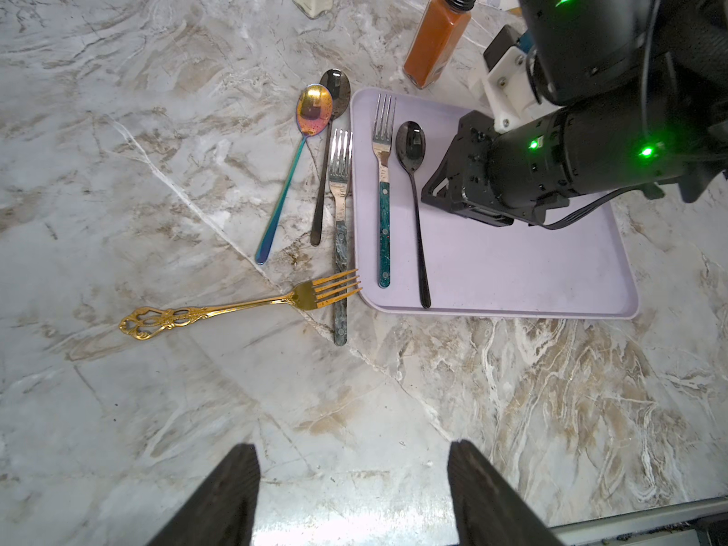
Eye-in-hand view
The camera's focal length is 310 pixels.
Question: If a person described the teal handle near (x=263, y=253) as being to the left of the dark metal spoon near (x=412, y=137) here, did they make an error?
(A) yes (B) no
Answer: B

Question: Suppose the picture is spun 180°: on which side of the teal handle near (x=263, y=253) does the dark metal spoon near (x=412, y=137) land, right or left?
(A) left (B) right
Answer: A

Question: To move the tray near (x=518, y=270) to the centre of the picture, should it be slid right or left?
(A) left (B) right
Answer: A

